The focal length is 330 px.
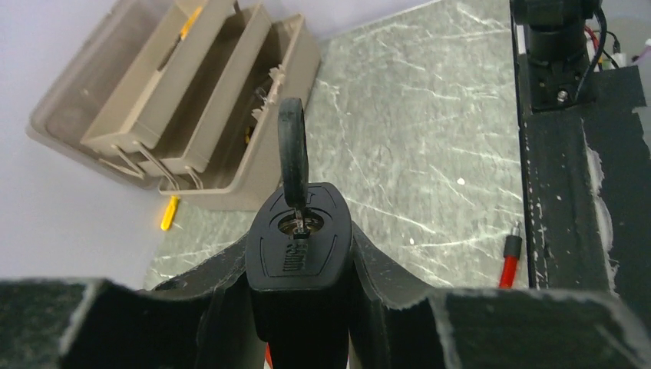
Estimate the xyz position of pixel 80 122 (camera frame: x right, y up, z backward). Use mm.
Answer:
(-437, 115, -587)

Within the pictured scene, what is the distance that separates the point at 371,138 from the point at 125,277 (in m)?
0.57

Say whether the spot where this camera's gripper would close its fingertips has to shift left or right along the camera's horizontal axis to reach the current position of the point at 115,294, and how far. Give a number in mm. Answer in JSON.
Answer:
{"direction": "left", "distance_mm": 16}

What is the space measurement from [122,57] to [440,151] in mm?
641

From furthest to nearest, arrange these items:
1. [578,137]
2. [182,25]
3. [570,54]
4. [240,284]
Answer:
[182,25]
[570,54]
[578,137]
[240,284]

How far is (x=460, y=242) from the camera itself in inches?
16.33

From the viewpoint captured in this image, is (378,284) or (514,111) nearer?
(378,284)

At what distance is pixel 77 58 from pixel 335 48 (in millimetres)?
525

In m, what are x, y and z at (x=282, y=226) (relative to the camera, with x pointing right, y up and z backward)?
(-0.013, -0.012, -0.104)

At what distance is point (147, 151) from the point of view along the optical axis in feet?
1.69

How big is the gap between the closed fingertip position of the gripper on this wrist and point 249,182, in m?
0.42

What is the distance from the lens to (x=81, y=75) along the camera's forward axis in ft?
2.02

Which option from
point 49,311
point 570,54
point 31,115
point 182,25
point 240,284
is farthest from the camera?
point 182,25

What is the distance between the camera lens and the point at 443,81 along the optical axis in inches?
21.88

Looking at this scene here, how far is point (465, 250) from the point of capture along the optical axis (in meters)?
0.41

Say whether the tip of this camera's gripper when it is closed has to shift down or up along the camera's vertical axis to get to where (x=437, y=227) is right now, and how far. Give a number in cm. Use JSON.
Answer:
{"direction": "down", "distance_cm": 3.6}

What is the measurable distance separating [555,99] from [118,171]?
2.333 ft

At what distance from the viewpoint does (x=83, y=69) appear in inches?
24.34

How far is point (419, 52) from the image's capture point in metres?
0.62

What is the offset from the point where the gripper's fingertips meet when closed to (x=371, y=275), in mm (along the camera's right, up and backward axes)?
(18, -5, 64)

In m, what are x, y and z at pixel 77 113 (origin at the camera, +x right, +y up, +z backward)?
(-0.443, 0.131, -0.587)

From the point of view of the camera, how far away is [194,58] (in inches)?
22.41

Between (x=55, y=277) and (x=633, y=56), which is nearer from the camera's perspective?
(x=633, y=56)

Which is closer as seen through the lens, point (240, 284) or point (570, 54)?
point (240, 284)

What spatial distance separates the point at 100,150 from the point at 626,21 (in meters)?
0.82

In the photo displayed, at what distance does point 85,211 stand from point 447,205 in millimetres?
649

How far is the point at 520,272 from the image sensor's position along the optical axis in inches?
14.45
